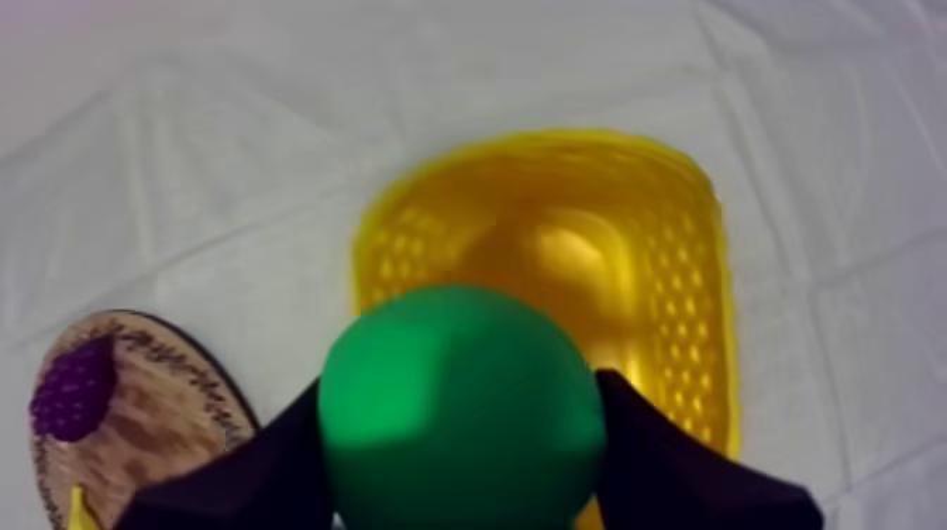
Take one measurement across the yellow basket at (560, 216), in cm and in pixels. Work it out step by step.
Real size ≈ 16.8 cm
Opposite edges: (396, 184), (731, 314)
Size in the image = √((731 − 396)² + (314 − 184)²) = 359 px
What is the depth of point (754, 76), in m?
0.337
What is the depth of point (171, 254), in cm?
37.5
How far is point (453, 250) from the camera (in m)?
0.344
